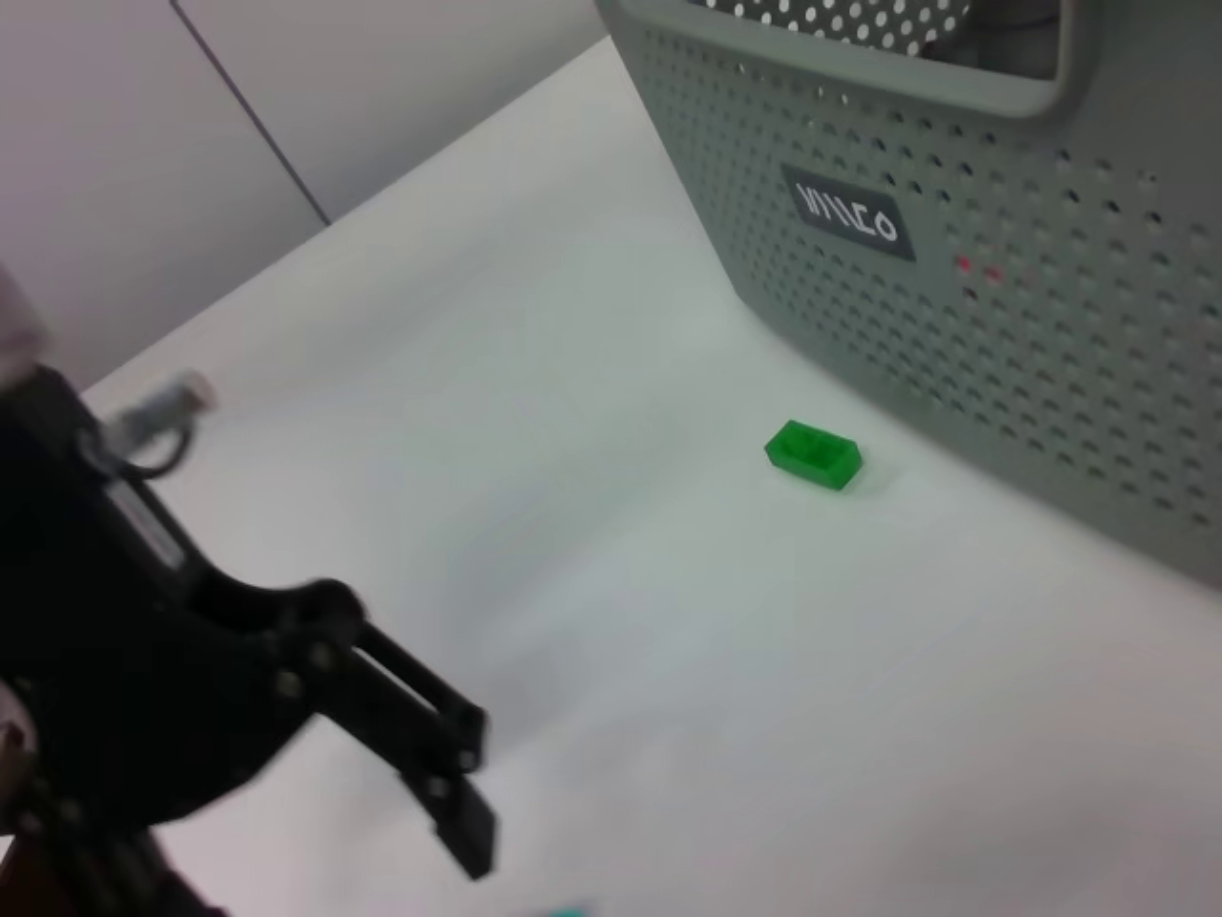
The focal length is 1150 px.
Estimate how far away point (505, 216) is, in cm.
65.0
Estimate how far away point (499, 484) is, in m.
0.48
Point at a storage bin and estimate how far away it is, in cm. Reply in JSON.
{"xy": [993, 287], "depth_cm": 28.7}
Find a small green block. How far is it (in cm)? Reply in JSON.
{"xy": [812, 453], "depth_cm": 39.5}
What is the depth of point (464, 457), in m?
0.50
